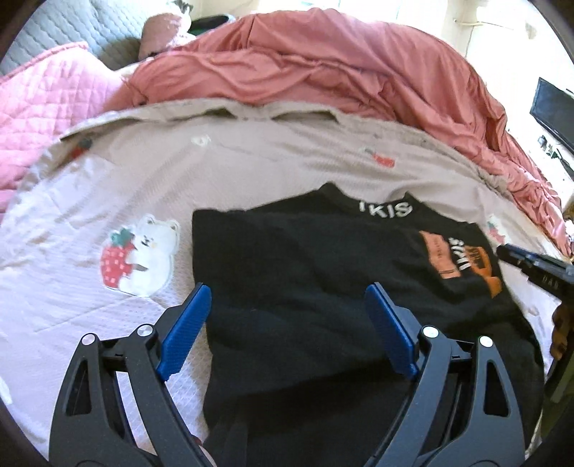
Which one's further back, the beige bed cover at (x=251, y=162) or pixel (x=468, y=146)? Pixel (x=468, y=146) is the more distant one.
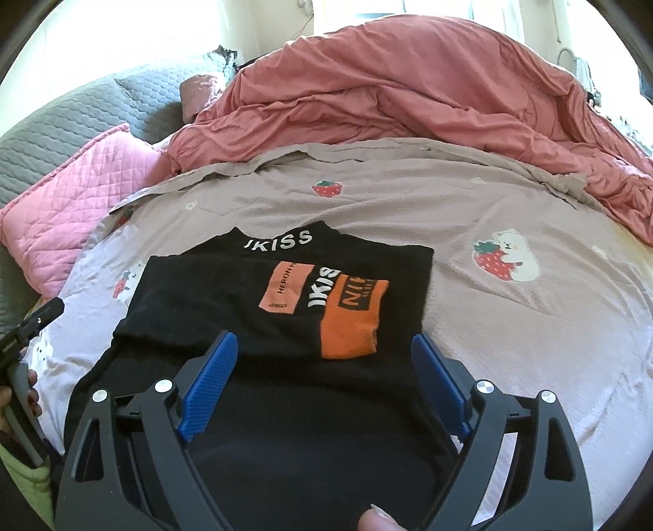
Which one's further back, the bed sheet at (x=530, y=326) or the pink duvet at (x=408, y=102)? The pink duvet is the more distant one.
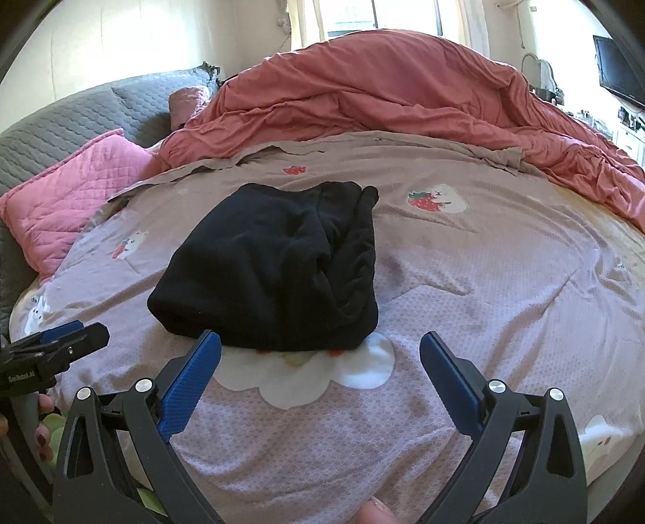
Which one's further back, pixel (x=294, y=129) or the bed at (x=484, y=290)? Pixel (x=294, y=129) is the more distant one.
